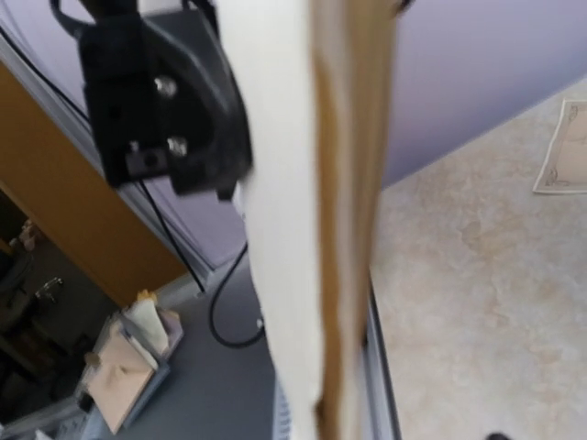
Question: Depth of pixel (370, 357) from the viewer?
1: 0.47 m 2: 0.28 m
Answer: 1

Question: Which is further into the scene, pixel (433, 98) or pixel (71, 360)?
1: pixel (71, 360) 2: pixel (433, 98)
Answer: 1

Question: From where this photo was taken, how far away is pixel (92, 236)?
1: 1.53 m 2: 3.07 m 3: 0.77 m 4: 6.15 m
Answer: 1

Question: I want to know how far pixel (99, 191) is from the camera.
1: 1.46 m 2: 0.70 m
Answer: 1

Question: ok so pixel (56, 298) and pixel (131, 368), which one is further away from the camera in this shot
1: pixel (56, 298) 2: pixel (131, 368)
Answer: 1

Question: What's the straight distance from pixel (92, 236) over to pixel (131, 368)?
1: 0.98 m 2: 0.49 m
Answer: 1

